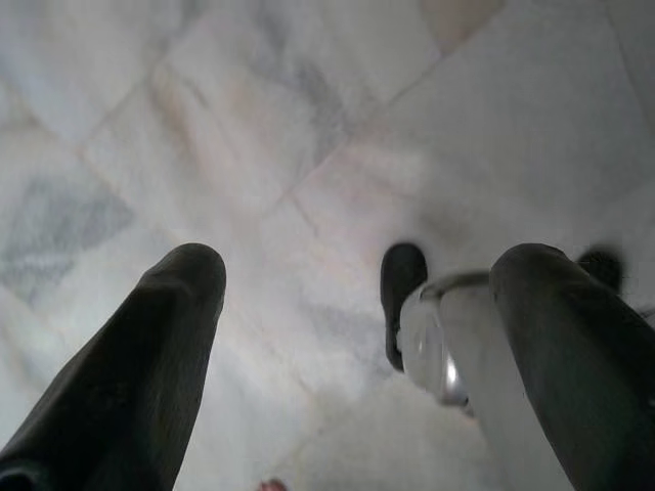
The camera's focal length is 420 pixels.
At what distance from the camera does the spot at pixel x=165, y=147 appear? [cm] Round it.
around 62 centimeters
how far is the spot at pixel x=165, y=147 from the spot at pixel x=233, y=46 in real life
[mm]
around 181 millimeters
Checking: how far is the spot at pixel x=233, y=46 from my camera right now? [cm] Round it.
around 60 centimeters
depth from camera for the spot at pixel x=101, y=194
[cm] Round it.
around 64 centimeters
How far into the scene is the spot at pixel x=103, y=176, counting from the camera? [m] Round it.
around 0.63 meters
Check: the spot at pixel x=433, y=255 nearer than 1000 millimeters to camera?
yes
